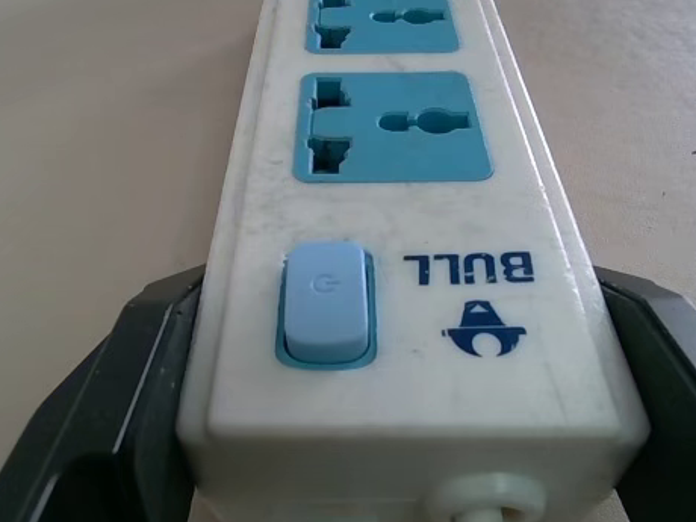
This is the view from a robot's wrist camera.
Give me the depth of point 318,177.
96 millimetres
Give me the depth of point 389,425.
68 millimetres
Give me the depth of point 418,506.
80 millimetres
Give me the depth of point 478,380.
72 millimetres
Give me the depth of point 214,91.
173 millimetres
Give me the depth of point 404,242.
86 millimetres
